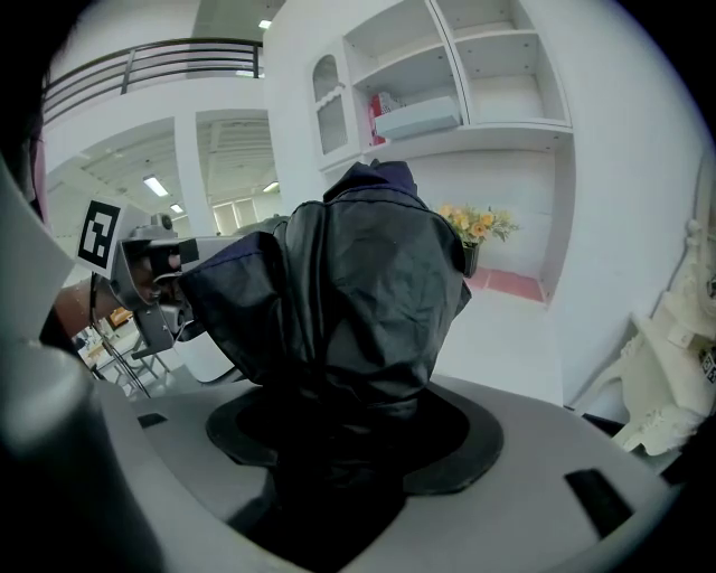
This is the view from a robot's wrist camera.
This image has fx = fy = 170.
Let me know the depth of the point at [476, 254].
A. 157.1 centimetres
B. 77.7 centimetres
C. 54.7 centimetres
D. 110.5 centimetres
C
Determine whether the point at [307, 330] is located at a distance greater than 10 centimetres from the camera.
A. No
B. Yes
A
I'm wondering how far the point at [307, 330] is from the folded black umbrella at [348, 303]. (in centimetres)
2.1 centimetres.
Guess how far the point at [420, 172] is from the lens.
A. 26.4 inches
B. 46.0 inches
A
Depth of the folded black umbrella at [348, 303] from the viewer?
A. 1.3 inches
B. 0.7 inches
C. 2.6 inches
C
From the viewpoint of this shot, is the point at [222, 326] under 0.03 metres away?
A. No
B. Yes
A
